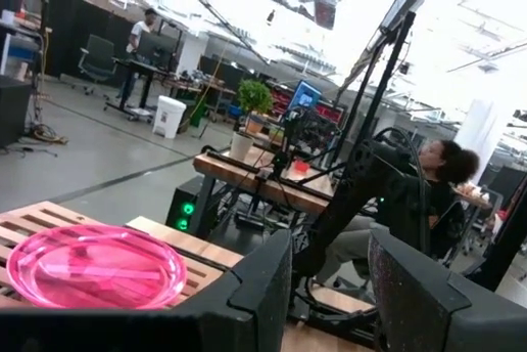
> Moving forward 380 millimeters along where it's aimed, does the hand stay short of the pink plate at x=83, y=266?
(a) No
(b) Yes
a
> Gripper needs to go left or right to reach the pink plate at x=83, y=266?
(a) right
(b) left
b
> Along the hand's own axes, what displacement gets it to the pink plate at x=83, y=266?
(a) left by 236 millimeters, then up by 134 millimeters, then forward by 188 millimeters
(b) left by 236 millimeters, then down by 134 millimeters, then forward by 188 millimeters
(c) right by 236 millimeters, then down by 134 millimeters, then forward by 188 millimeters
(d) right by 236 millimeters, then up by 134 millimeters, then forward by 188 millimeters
b
